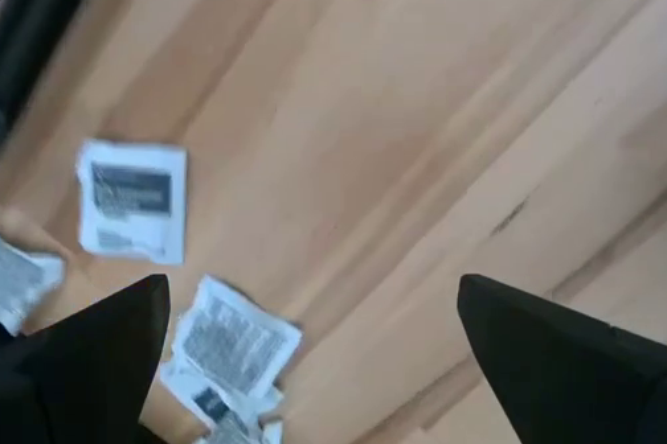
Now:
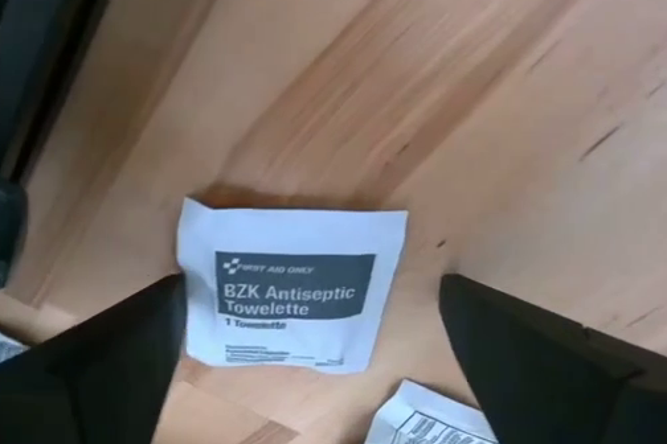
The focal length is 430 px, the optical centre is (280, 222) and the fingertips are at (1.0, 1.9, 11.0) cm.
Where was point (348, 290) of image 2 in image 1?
[160, 197]
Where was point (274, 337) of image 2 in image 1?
[123, 227]
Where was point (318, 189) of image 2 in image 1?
[148, 133]
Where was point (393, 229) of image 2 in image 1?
[180, 159]
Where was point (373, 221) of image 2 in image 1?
[170, 154]
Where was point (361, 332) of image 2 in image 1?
[173, 232]
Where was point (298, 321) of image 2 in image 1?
[136, 217]
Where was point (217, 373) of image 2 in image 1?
[98, 262]
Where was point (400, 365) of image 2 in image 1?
[200, 259]
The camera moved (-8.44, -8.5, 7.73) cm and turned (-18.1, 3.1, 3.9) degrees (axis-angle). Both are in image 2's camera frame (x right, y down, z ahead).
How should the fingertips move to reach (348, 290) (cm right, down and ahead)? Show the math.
Same point in image 1: (160, 197)
Lens distortion: small
With the camera's turn undone = (160, 197) rotated by (18.1, -3.1, -3.9) degrees = (118, 62)
Parallax in x = 118 - 348 = -230 px
Pixels from centre = 118 - 280 = -162 px
Depth = (focal length * move right - pixels from centre * move ahead) / parallax = (430 * (-8.44) - (-162) * 7.73) / (-230) = (-3629.2 - (-1252.26)) / (-230) = -2376.94 / (-230) = 10.3 cm
Right of the camera = (x - centre x) * depth / focal length = (348 - 280) * 10.3 / 430 = 1.6 cm
Down from the camera = (y - centre y) * depth / focal length = (290 - 222) * 10.3 / 430 = 1.6 cm
Offset = (right, down, depth) - fingertips = (1.6, 1.6, 10.3) - (1.0, 1.9, 11.0) = (0.6, -0.3, -0.7) cm
Between the fingers? yes
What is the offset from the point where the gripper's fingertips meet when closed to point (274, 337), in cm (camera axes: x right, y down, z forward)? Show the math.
Same point in image 1: (123, 227)
Lens distortion: small
With the camera's turn undone = (123, 227) rotated by (18.1, -3.1, -3.9) degrees = (84, 98)
Parallax in y = 98 - 337 = -239 px
Pixels from centre = 98 - 222 = -124 px
Depth = (focal length * move down - pixels from centre * move ahead) / parallax = (430 * (-8.5) - (-124) * 7.73) / (-239) = (-3655 - (-958.52)) / (-239) = -2696.48 / (-239) = 11.3 cm
Right of the camera = (x - centre x) * depth / focal length = (274 - 280) * 11.3 / 430 = -0.2 cm
Down from the camera = (y - centre y) * depth / focal length = (337 - 222) * 11.3 / 430 = 3.0 cm
Offset = (right, down, depth) - fingertips = (-0.2, 3.0, 11.3) - (1.0, 1.9, 11.0) = (-1.2, 1.1, 0.3) cm
Between the fingers? maybe
